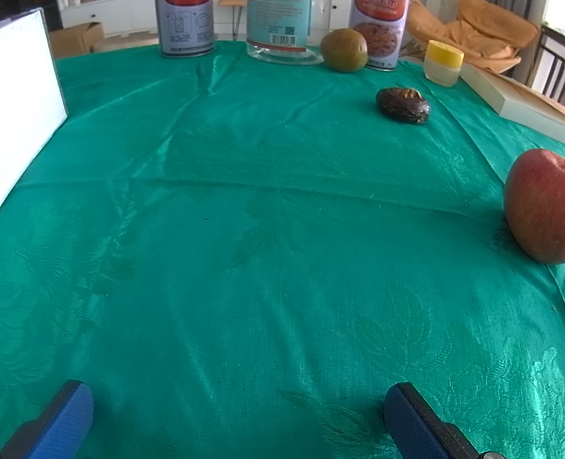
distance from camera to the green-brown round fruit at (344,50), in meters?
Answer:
Depth: 0.316 meters.
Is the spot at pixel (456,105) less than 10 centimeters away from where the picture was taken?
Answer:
no
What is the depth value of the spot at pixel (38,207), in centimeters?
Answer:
Somewhere near 16.2 centimeters.
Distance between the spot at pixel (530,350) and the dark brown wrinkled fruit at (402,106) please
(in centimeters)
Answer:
roughly 19.9 centimeters
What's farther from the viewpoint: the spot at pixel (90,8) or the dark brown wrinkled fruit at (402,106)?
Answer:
The farther one is the spot at pixel (90,8).
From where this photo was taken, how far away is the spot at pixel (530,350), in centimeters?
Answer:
12.8 centimeters from the camera.
